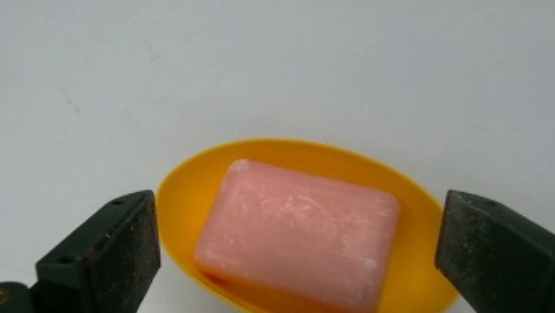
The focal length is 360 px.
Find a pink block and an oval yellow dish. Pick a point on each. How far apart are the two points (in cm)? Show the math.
Pink block: at (295, 240), depth ≈ 14.0 cm
Oval yellow dish: at (419, 292), depth ≈ 13.5 cm
Gap across the image ≈ 5.1 cm
Depth gap = 14.0 − 13.5 = 0.5 cm
Total distance = √(gap across the image² + depth gap²) = √(5.1² + 0.5²) = 5.1 cm
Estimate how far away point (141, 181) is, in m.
0.231
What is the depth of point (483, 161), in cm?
19.9
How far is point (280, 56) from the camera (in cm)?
25.6
